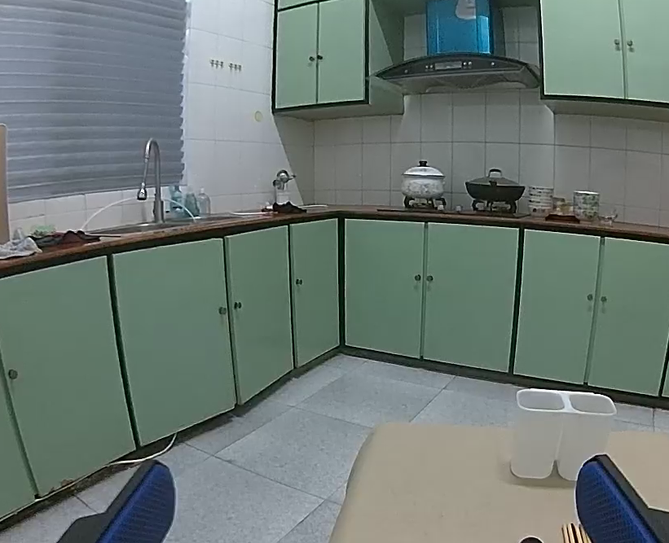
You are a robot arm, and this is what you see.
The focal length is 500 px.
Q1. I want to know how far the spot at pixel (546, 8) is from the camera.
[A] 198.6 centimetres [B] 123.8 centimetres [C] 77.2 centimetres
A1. A

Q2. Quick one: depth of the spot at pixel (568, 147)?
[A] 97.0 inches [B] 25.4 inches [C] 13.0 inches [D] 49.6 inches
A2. A

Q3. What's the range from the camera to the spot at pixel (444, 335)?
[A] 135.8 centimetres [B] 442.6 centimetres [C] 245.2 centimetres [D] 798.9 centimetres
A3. C

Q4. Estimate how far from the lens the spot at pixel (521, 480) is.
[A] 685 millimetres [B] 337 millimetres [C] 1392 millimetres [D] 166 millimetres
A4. A

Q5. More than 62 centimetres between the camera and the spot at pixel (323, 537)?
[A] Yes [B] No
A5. A

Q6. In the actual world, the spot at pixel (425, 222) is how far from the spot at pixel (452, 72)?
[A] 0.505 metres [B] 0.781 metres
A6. B

